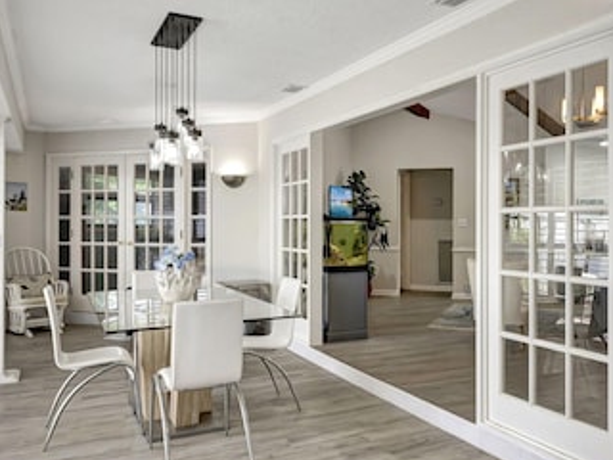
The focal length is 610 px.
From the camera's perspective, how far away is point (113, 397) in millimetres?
4698

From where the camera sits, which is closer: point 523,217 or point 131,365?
point 523,217

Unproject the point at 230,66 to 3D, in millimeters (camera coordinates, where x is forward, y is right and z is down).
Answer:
(4786, -584, -1297)

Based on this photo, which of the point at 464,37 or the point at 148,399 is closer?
the point at 464,37

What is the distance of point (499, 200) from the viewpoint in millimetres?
3309

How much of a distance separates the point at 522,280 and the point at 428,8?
161 centimetres

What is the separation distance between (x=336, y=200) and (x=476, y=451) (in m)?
4.38

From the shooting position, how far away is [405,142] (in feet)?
32.8

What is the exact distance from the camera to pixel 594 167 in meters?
2.70

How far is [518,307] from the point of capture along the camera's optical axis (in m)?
3.23

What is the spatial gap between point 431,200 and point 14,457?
8577mm

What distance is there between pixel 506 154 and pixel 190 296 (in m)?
2.23

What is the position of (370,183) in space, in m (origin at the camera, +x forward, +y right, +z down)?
(10.07, 1.09, -0.80)

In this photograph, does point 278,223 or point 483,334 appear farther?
point 278,223

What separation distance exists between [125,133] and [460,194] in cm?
531

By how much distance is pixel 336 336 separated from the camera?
21.1ft

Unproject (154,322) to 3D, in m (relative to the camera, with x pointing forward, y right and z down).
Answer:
(3.61, -0.86, 0.52)

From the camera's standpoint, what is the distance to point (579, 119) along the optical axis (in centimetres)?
277

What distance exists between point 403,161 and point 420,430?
666 cm

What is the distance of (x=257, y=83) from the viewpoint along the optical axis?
5.44m

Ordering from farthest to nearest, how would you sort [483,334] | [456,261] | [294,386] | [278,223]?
[456,261], [278,223], [294,386], [483,334]

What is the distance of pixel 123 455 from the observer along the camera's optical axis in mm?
3597

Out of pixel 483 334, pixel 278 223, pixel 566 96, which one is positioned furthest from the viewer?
pixel 278 223
